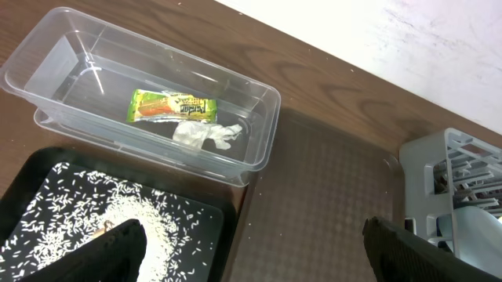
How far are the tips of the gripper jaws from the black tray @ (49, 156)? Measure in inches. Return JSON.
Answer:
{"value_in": 15}
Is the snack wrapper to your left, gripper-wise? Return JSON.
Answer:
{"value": true}
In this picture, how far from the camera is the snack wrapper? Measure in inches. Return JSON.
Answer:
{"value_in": 16}
